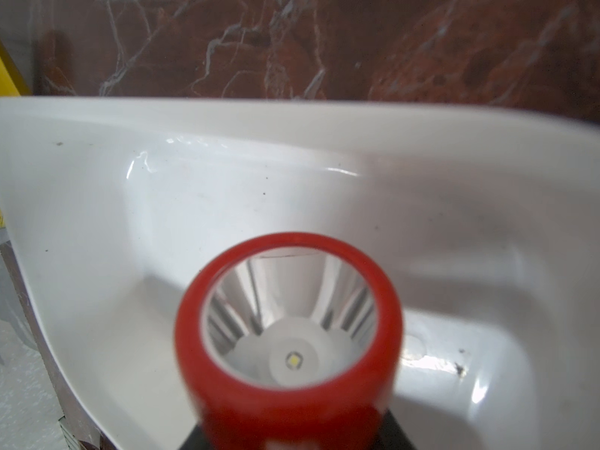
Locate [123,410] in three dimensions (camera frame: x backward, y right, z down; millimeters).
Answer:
(-151, -108, 105)

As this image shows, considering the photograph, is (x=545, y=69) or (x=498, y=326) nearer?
(x=545, y=69)

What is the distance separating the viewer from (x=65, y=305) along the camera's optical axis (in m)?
0.157

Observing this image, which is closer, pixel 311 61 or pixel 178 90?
pixel 311 61

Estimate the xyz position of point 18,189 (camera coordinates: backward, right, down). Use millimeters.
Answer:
(-127, -146, -17)

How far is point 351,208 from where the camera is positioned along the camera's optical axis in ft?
0.353

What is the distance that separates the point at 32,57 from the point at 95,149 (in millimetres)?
144

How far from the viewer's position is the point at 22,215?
13.2 centimetres

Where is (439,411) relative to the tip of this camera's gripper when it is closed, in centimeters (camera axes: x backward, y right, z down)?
(-1.6, 6.2, 2.4)

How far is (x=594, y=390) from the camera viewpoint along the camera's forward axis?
0.274 feet

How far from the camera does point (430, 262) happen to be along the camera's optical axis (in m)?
0.098

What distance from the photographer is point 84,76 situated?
0.575 ft

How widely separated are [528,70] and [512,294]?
0.213 feet

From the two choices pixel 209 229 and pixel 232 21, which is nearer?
pixel 232 21

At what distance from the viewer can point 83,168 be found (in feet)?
0.480

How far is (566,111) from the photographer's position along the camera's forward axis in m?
0.072

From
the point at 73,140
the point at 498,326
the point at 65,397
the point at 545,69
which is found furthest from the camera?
the point at 65,397

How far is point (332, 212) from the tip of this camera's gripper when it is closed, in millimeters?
61

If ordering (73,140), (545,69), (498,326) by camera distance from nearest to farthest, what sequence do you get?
1. (545,69)
2. (498,326)
3. (73,140)

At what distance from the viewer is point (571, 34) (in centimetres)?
6.8

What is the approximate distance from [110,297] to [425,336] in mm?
199

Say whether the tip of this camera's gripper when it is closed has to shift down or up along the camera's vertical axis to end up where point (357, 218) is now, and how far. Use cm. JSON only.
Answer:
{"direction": "up", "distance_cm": 5.4}

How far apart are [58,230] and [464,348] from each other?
216 mm

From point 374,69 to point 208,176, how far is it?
0.094m

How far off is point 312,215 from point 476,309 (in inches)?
2.79

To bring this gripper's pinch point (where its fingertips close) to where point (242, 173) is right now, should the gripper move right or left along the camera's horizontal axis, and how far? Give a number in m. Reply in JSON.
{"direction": "left", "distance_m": 0.027}

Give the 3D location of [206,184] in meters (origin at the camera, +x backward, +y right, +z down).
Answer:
(-0.141, -0.052, -0.021)
